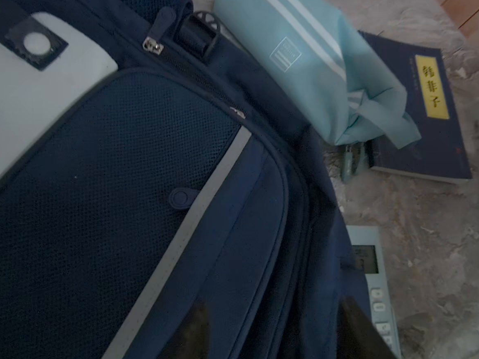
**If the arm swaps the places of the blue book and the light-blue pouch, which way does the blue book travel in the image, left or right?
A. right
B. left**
B

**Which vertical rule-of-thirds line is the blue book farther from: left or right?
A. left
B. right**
A

